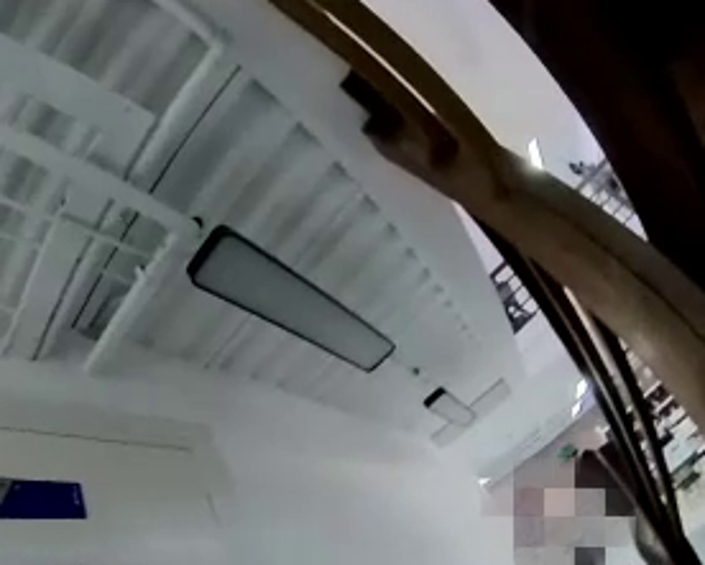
Tell me: the spot at (409, 233) or the spot at (504, 320), which is nearer the camera?
A) the spot at (504, 320)
B) the spot at (409, 233)
Answer:
B) the spot at (409, 233)
Tell me: the spot at (432, 356) or the spot at (530, 366), which is nearer the camera?
A) the spot at (530, 366)
B) the spot at (432, 356)
Answer:
B) the spot at (432, 356)
Tell me: the spot at (3, 162) or the spot at (553, 318), which is nearer the camera?
A) the spot at (3, 162)
B) the spot at (553, 318)
Answer:
A) the spot at (3, 162)
